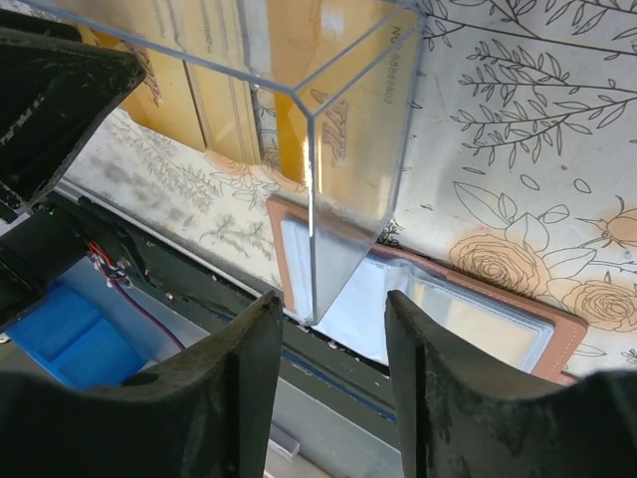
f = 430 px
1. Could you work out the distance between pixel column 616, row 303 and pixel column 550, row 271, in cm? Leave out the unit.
2.5
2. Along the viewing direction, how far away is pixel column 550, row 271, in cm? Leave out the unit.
15.8
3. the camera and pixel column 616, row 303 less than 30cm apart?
Yes.
